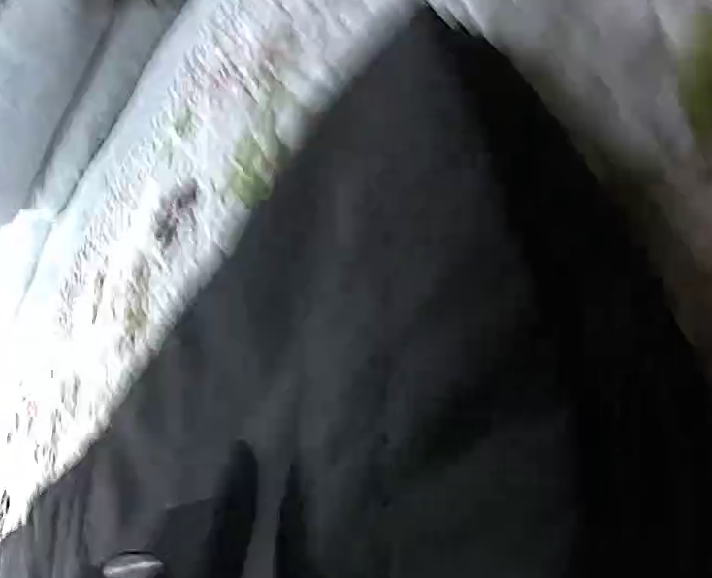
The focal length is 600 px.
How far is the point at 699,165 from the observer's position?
12.4cm

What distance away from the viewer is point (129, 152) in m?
0.838

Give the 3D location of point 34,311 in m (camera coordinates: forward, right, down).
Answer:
(1.082, -0.653, 0.044)

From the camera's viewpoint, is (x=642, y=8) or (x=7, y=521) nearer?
(x=642, y=8)

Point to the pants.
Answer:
(402,369)

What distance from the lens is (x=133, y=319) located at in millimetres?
498

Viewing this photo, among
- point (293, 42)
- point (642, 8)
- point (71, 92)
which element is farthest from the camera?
point (71, 92)

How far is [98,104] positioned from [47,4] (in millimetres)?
224

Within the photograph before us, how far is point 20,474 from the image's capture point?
748 millimetres

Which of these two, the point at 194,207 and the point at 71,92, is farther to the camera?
the point at 71,92

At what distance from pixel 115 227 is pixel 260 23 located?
0.341m

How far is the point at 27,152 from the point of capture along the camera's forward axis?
102.5 centimetres

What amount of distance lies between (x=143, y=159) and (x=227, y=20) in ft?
0.706

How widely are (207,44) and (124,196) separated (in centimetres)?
22.5

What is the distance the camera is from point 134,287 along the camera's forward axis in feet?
1.743

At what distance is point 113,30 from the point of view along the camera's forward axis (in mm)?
938

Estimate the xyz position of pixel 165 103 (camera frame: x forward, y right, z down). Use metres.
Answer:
(0.750, -0.258, -0.253)

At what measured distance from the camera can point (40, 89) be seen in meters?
0.947
